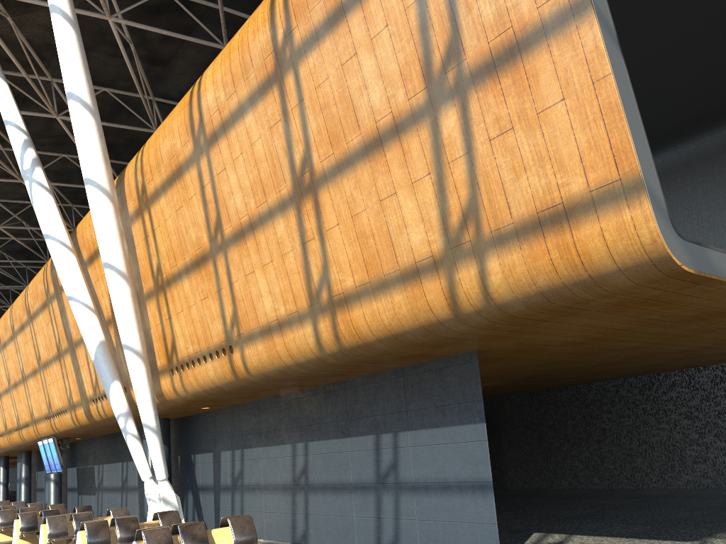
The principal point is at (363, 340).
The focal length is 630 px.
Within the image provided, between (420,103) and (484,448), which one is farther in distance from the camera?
(484,448)

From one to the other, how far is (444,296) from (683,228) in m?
11.5

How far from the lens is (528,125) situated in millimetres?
5898

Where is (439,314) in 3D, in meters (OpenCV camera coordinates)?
(0.90, -0.29, 7.30)

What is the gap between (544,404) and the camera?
20535mm

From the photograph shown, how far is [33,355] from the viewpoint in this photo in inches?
839

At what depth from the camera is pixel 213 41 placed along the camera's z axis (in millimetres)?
24210

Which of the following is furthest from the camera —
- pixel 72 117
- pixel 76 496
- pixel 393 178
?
pixel 76 496

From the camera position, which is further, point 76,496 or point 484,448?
point 76,496

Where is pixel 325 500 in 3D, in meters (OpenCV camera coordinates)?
(-0.72, 3.05, 11.86)

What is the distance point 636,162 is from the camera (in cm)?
523

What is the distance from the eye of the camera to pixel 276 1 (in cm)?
832

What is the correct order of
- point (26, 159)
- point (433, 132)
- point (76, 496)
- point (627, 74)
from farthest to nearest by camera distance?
point (76, 496) → point (26, 159) → point (433, 132) → point (627, 74)

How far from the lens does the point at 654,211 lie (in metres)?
5.25

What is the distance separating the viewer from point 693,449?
55.1 ft

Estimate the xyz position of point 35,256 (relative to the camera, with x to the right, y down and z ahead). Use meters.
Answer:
(-24.11, -6.18, 46.05)

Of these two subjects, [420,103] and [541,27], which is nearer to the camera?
[541,27]

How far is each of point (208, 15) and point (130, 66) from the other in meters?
3.51

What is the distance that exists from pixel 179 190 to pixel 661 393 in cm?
1391

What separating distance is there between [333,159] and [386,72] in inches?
52.9

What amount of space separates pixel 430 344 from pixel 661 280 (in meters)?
3.20

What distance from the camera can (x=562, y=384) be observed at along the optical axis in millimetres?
17136

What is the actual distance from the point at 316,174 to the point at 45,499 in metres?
23.8
